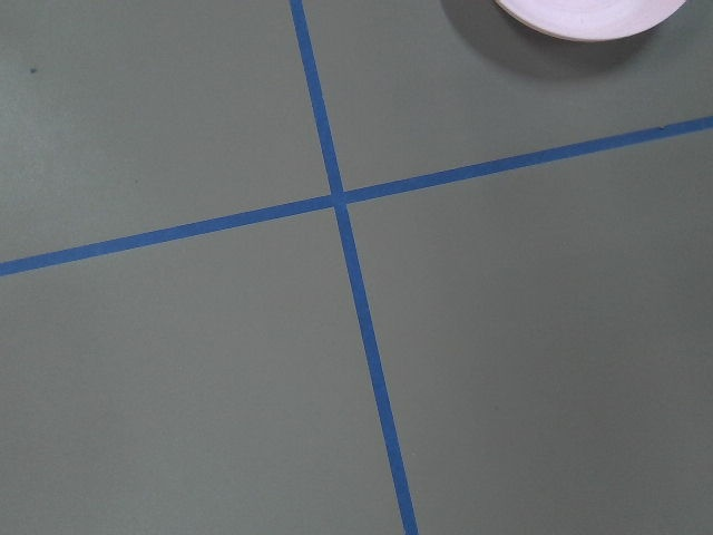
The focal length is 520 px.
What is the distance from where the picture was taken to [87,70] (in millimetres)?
410

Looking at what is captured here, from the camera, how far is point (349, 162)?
0.409 m

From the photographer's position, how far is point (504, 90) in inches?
16.50

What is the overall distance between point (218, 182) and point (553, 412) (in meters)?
0.313

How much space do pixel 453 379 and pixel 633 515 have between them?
169 millimetres

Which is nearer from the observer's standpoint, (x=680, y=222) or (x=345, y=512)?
(x=345, y=512)

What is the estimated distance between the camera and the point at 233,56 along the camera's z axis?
41.5 cm

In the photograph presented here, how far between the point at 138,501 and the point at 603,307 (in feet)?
1.247

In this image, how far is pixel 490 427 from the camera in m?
0.392

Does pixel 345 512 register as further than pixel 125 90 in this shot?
No

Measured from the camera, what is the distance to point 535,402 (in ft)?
1.295

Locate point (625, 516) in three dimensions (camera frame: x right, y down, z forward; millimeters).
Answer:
(203, 187, 389)

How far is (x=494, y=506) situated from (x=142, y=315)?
0.987 feet

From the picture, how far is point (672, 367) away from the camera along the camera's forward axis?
15.79 inches

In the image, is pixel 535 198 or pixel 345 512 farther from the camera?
pixel 535 198

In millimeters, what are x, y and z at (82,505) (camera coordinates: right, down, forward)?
(-200, 172, 376)

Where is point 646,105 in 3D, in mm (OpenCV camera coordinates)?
(237, -135, 422)

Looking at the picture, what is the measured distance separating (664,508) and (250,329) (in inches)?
13.50

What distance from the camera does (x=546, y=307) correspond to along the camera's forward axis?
0.402 metres

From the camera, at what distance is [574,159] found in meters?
0.415

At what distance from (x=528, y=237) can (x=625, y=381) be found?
0.133 m
